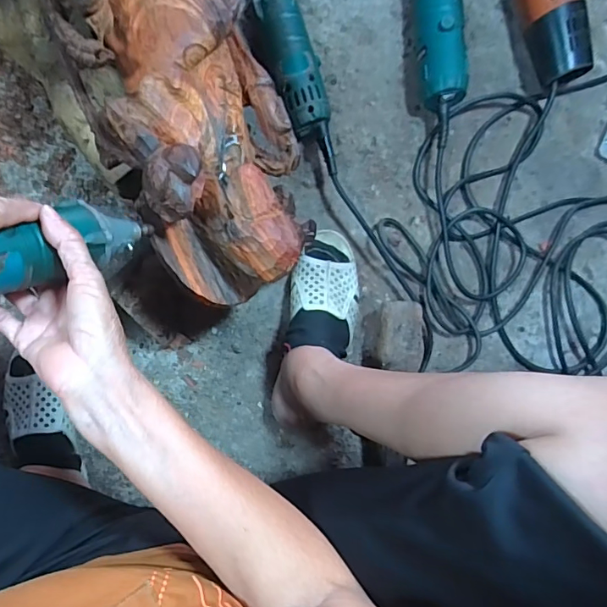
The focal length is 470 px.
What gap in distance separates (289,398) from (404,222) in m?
0.28

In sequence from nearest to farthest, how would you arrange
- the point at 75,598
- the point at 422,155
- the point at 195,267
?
1. the point at 75,598
2. the point at 195,267
3. the point at 422,155

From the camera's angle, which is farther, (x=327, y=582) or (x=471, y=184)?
(x=471, y=184)

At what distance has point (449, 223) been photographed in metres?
0.64

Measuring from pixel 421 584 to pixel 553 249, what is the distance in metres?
0.53

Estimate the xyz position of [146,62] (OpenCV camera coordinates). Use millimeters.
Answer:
(-135, -198, 418)

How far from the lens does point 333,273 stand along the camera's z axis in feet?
1.96

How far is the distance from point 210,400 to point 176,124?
0.32 m

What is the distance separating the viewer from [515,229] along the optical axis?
2.142ft

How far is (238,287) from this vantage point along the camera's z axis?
490 millimetres

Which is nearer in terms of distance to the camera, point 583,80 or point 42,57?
point 42,57

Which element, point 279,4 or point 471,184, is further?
point 471,184

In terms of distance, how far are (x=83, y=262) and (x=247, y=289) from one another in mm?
211

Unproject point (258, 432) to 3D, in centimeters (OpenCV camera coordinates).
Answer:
(-6.0, 16.9, 59.4)

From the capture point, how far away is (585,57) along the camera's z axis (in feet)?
2.10

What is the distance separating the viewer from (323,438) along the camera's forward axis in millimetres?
608

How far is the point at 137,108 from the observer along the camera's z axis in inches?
16.07

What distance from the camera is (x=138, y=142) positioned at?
38.4 centimetres

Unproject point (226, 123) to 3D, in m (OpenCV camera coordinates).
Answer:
(-0.073, -0.158, 0.451)

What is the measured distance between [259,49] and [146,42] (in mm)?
204

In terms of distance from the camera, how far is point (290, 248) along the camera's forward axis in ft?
1.45

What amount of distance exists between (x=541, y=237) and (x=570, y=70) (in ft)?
0.60

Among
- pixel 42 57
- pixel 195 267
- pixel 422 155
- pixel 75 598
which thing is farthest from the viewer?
pixel 422 155
